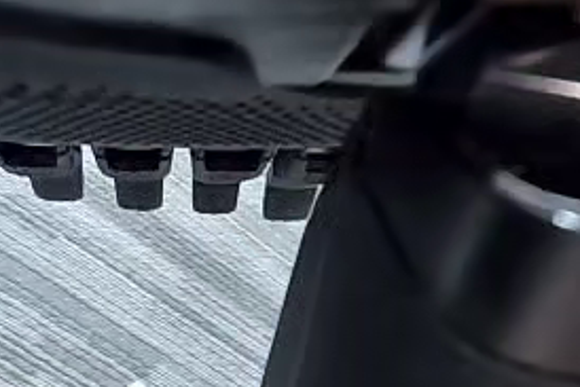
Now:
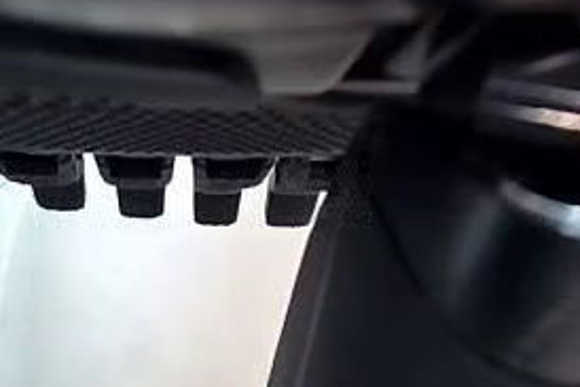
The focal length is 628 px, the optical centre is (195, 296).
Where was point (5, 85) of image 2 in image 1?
on the gripper
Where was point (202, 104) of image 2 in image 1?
on the gripper
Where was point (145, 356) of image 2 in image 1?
out of view
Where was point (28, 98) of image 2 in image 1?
on the gripper
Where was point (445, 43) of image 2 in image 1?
on the gripper
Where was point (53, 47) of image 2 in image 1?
on the gripper
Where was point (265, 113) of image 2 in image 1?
on the gripper
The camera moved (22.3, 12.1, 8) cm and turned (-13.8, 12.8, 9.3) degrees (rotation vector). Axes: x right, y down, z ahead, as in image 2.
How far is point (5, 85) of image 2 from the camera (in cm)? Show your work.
Match in image 1: it moves with the camera, so can't triangulate
Estimated depth ≈ 6.0 cm
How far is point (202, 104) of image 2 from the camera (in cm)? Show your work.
Match in image 1: it moves with the camera, so can't triangulate
Estimated depth ≈ 6.2 cm
